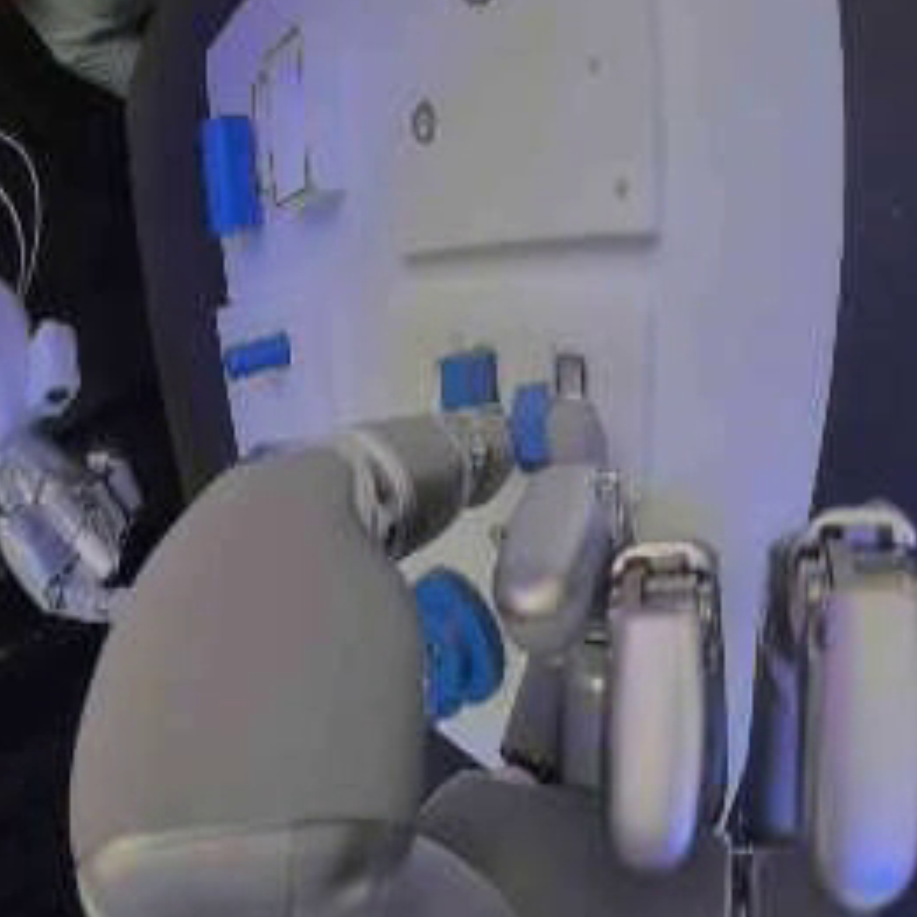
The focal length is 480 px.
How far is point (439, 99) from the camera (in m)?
0.153
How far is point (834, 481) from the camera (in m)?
0.113
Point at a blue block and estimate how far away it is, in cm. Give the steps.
Pixel: (229, 145)
Edges: (224, 116), (236, 231)
Apparent span = sqrt((236 - 224)^2 + (231 - 116)^2) = 116 px
True span ≈ 5.9 cm
Depth = focal length * true span / apparent span = 480 * 5.9 / 116 = 24.4 cm
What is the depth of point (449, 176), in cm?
16.0
